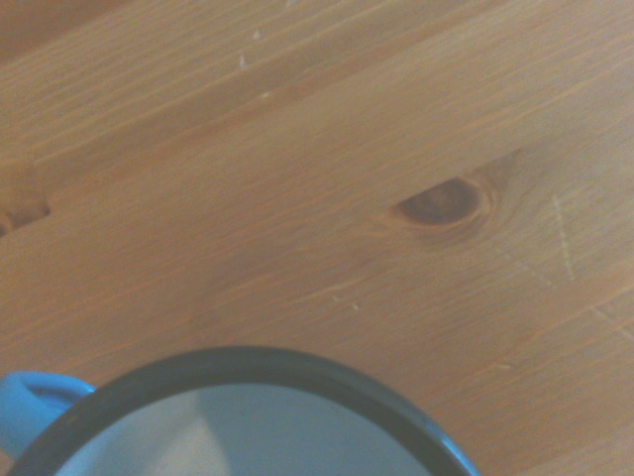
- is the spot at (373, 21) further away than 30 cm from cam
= nope
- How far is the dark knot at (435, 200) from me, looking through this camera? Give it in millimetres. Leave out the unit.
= 199
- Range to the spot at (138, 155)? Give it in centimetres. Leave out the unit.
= 20.9
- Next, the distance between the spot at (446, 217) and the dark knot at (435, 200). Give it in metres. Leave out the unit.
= 0.007
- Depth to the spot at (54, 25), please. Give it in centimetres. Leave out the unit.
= 21.7
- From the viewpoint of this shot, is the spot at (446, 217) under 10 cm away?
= nope
